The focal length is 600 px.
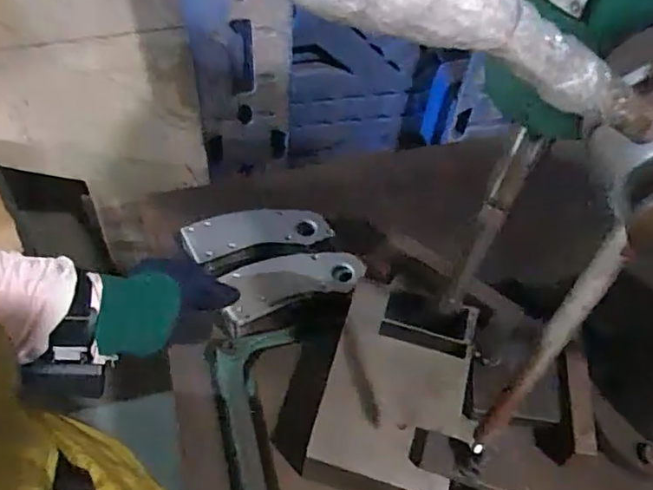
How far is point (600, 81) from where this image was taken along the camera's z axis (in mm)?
204

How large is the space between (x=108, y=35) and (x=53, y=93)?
155 millimetres

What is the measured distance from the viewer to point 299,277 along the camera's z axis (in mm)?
687

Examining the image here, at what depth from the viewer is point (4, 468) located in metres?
0.24

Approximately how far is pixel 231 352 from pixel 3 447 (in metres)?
0.38

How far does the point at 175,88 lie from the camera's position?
3.504 feet

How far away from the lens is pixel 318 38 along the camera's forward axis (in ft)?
3.23

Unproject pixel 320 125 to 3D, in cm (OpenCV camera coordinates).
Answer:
(-1.4, -22.9, 115.8)

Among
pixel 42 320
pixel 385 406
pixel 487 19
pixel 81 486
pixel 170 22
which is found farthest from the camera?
pixel 170 22

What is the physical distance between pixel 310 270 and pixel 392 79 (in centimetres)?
52.2

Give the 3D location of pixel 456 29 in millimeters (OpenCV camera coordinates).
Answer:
(35, -58, 167)

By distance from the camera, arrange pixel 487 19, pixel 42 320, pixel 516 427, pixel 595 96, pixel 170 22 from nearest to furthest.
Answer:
pixel 487 19 → pixel 595 96 → pixel 42 320 → pixel 516 427 → pixel 170 22

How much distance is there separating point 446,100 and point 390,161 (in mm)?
301

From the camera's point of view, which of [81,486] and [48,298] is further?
[48,298]

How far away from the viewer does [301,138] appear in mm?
1173

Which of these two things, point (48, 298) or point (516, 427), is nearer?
point (48, 298)

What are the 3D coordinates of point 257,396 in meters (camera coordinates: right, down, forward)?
(-0.072, 0.158, 0.608)

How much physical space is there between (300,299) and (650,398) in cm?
35.8

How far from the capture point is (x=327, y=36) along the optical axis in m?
0.98

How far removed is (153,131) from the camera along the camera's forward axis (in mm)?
1130

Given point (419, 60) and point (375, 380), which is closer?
point (375, 380)

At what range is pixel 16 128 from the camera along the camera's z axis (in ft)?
3.44

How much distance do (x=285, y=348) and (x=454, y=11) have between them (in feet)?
1.66
